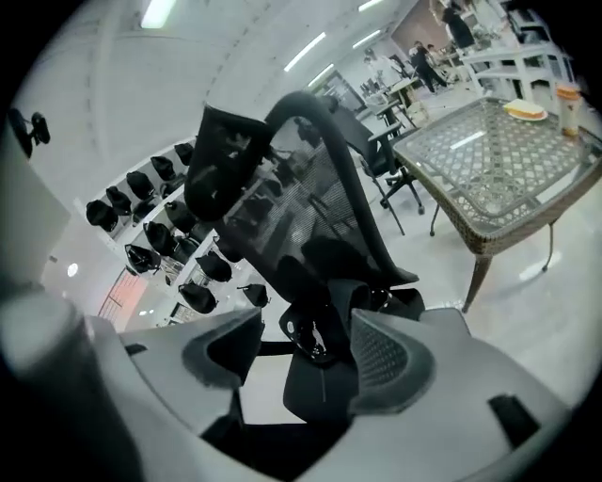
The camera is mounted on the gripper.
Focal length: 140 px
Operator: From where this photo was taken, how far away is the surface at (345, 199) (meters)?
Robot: Its depth is about 0.268 m.
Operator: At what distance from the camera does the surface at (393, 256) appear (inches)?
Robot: Somewhere near 38.4 in.
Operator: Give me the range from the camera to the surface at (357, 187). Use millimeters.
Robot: Looks like 245 mm.
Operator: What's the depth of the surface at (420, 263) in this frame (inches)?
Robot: Roughly 31.3 in.
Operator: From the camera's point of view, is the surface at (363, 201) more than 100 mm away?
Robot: yes
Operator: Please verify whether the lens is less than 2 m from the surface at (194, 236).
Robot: yes
